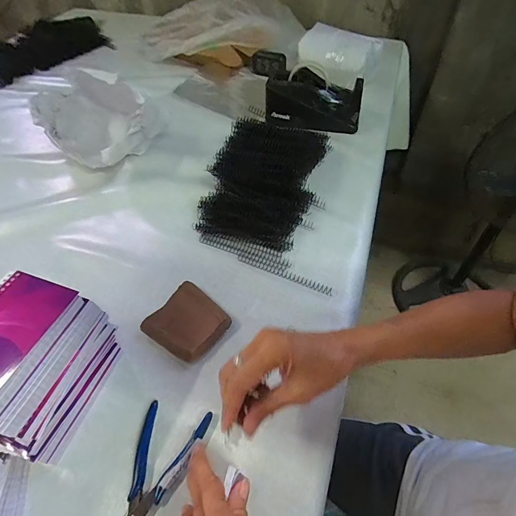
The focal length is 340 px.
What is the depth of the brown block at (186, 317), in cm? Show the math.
Edge pixels: (209, 297), (163, 347)
Real size ≈ 8.9 cm
Size in the image = √((209 - 163)² + (347 - 297)²) = 68 px
Depth = focal length · real size / size in the image = 340 · 8.9 / 68 = 44.5 cm
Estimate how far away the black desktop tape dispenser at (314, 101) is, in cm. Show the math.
Edge pixels: (265, 94), (360, 106)
Real size ≈ 20.0 cm
Size in the image = √((360 - 265)² + (106 - 94)²) = 96 px
Depth = focal length · real size / size in the image = 340 · 20.0 / 96 = 70.8 cm
